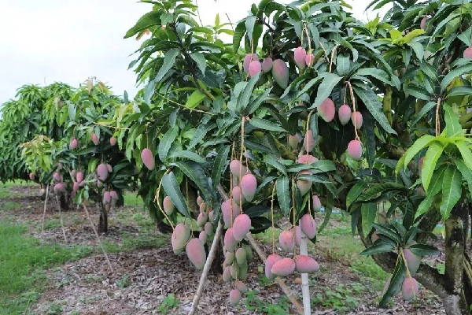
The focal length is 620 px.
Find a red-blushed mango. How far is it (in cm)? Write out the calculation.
Pixel: (180, 238)
Opposite edges: (175, 253), (183, 224)
Size in the image = √((183 − 175)² + (253 − 224)²) = 30 px
Actual size ≈ 13.0 cm
Depth = focal length × actual size / size in the image = 620 × 13.0 / 30 = 268.7 cm
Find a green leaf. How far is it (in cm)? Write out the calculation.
Pixel: (450, 190)
Opposite edges: (444, 220), (455, 167)
Size in the image = √((455 − 444)² + (220 − 167)²) = 54 px
Actual size ≈ 19.9 cm
Depth = focal length × actual size / size in the image = 620 × 19.9 / 54 = 228.5 cm
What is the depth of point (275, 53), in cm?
287.5
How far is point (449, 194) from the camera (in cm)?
231.1
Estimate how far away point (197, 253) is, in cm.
265.3
